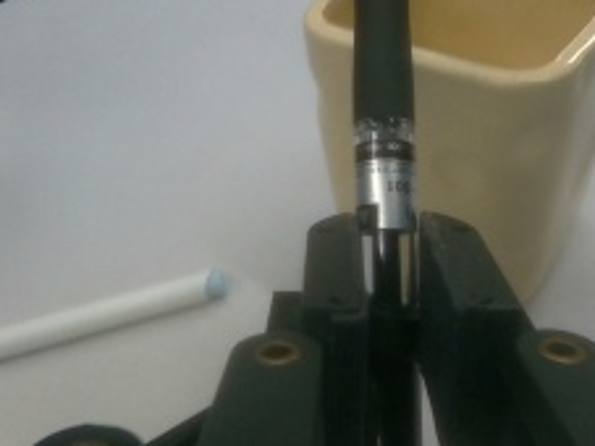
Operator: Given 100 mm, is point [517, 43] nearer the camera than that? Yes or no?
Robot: No
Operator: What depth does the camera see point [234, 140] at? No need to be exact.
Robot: 319 mm
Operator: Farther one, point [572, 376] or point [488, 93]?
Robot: Point [488, 93]
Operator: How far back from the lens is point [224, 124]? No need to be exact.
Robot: 330 mm
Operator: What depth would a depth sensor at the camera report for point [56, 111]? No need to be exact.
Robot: 367 mm
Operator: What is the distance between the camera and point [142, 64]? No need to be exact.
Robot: 390 mm
